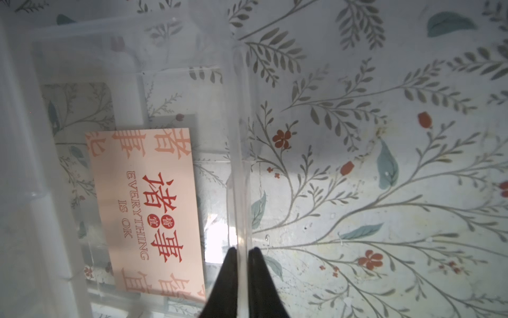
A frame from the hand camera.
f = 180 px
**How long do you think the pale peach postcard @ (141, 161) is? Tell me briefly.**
Along its longest axis, the pale peach postcard @ (141, 161) measures 0.152 m.

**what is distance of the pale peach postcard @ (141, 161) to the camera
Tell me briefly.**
The pale peach postcard @ (141, 161) sits 0.149 m from the camera.

